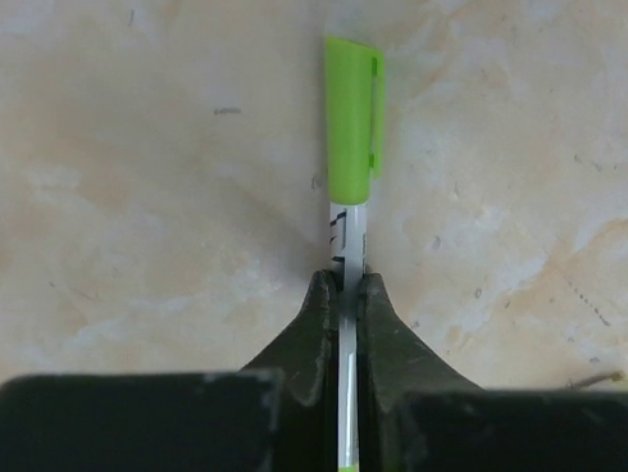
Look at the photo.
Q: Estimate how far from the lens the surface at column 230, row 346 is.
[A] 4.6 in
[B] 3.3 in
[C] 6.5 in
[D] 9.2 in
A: [C]
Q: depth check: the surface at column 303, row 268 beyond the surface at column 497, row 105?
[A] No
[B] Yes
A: [B]
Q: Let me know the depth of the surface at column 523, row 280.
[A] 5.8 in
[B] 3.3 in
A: [A]
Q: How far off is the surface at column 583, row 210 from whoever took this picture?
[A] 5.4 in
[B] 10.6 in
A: [A]
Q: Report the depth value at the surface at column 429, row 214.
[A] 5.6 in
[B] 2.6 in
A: [A]
